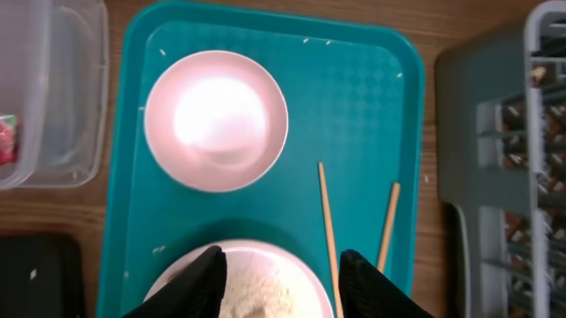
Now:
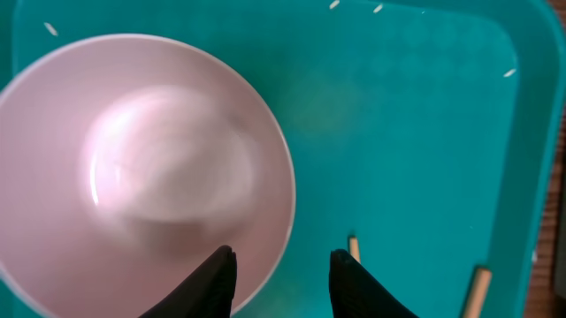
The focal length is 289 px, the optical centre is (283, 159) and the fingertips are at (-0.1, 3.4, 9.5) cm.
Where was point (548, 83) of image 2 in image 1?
[416, 79]
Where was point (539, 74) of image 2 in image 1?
[412, 74]
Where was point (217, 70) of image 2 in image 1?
[251, 66]
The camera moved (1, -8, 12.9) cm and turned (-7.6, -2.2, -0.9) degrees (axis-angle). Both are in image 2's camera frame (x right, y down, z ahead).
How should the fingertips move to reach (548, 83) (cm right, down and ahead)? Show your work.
In image 1: (416, 79)
Lens distortion: small
With the camera's turn undone = (416, 79) rotated by (7.6, 2.2, 0.9) degrees = (438, 36)
Shift in x = 438 - 548 = -110 px
Pixels from centre = 438 - 283 = 155 px
Depth = (focal length * move right - pixels from centre * move ahead) / shift = (289 * 1 - 155 * 12.9) / (-110) = (289 - 1999.5) / (-110) = -1710.5 / (-110) = 15.6 cm
Right of the camera: about 14.5 cm
Down from the camera: about -4.2 cm
Offset = (right, down, depth) - fingertips = (14.5, -4.2, 15.6) - (-0.1, 3.4, 9.5) = (14.6, -7.6, 6.1) cm
Would the fingertips close on that exact spot? no
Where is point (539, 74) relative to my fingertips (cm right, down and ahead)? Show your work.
In image 1: (412, 74)
Lens distortion: small
With the camera's turn undone = (412, 74) rotated by (7.6, 2.2, 0.9) degrees = (434, 31)
Shift in x = 434 - 539 = -105 px
Pixels from centre = 434 - 283 = 151 px
Depth = (focal length * move right - pixels from centre * move ahead) / shift = (289 * 1 - 151 * 12.9) / (-105) = (289 - 1947.9) / (-105) = -1658.9 / (-105) = 15.8 cm
Right of the camera: about 14.2 cm
Down from the camera: about -4.7 cm
Offset = (right, down, depth) - fingertips = (14.2, -4.7, 15.8) - (-0.1, 3.4, 9.5) = (14.3, -8.1, 6.3) cm
Would the fingertips close on that exact spot? no
